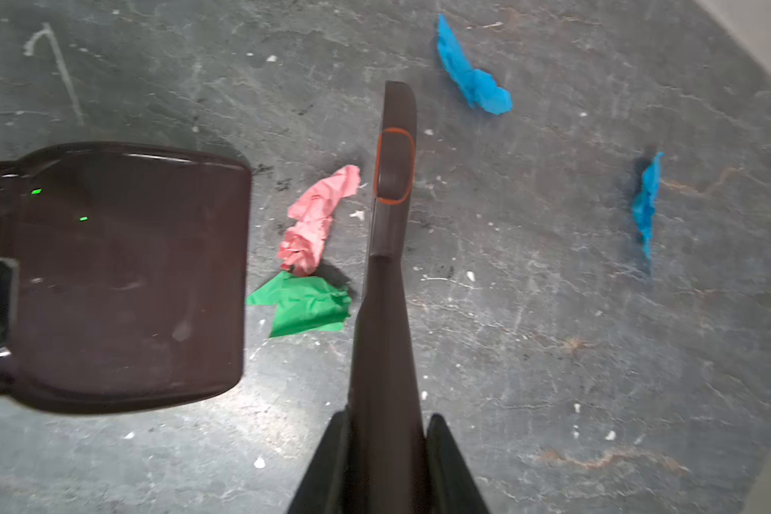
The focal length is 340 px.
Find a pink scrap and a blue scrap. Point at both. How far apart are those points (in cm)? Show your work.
Pink scrap: at (302, 246), depth ≈ 27.5 cm
Blue scrap: at (481, 90), depth ≈ 29.0 cm
Gap across the image ≈ 19.4 cm
Depth gap = 29.0 − 27.5 = 1.5 cm
Straight-line distance = √(gap across the image² + depth gap²) = √(19.4² + 1.5²) = 19.5 cm
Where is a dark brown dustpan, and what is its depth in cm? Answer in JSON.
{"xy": [120, 223], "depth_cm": 23.5}
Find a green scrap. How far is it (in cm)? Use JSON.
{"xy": [312, 303], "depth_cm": 27.3}
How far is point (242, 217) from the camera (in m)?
0.267
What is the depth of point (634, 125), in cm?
32.7
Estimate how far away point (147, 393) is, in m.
0.245
